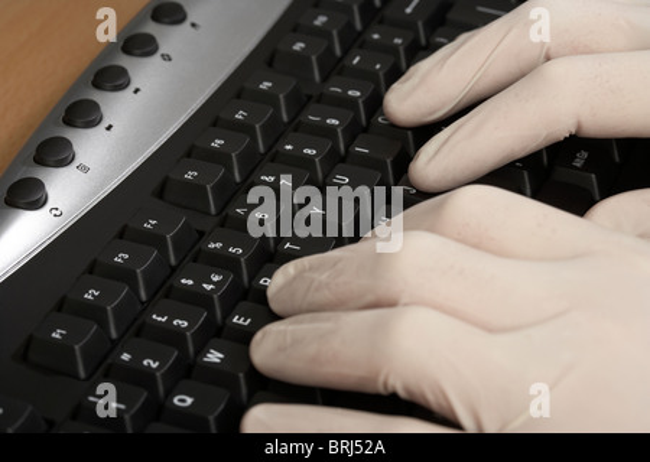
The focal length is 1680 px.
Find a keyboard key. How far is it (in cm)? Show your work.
Pixel: (68, 345)
Endpoints: (29, 341), (107, 351)
Apparent size = √((107 - 29)² + (351 - 341)²) = 79 px
True size ≈ 1.8 cm
Distance from the camera = focal length · true size / apparent size = 1680 · 1.8 / 79 = 38.3 cm
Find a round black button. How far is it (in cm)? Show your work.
Pixel: (26, 194)
Endpoints: (5, 197), (46, 192)
Apparent size = √((46 - 5)² + (197 - 192)²) = 41 px
True size ≈ 1.0 cm
Distance from the camera = focal length · true size / apparent size = 1680 · 1.0 / 41 = 41.0 cm
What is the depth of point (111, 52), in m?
0.45
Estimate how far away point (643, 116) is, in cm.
42.4
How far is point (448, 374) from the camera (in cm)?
36.1
